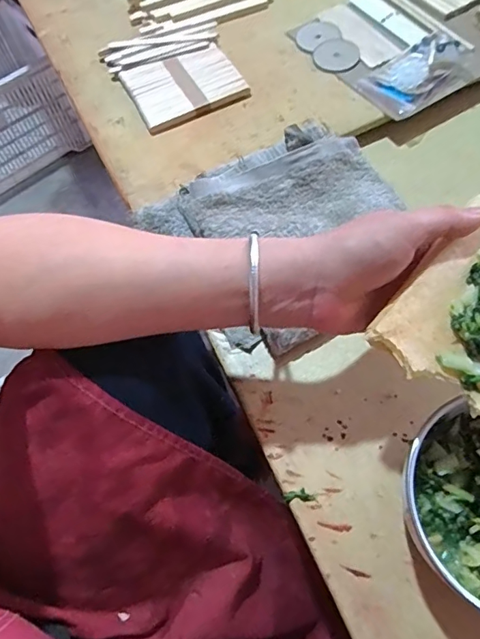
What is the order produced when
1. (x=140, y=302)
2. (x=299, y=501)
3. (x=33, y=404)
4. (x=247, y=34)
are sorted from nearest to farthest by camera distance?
(x=140, y=302) → (x=33, y=404) → (x=299, y=501) → (x=247, y=34)

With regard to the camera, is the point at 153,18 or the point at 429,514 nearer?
the point at 429,514

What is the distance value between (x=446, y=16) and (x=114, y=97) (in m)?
0.414

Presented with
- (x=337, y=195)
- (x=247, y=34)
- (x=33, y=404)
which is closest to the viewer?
(x=33, y=404)

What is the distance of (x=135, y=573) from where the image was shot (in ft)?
1.199

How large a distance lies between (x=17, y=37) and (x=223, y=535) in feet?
5.536

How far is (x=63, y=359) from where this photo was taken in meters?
0.316

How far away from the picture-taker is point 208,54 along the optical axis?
1.891 feet

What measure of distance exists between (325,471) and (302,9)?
22.70 inches

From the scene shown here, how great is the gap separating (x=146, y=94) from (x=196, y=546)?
0.479m

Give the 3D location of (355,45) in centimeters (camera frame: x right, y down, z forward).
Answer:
(13.8, -32.8, 57.0)

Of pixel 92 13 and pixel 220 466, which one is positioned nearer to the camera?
pixel 220 466

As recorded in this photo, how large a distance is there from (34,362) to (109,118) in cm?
34.0

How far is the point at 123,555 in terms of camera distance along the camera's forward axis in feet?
1.153

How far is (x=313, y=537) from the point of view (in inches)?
13.82

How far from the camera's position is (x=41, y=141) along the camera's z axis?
1509 mm

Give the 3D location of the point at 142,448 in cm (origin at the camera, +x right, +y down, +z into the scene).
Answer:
(-6.8, 9.0, 33.2)

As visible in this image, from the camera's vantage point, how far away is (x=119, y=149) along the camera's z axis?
51.7 cm

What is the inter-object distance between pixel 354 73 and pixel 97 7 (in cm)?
36.6

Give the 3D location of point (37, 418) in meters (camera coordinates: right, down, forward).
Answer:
(-0.138, 0.067, 0.324)

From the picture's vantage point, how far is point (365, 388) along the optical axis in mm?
401

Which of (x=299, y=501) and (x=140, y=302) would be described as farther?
(x=299, y=501)

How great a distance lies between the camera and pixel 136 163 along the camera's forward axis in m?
0.505
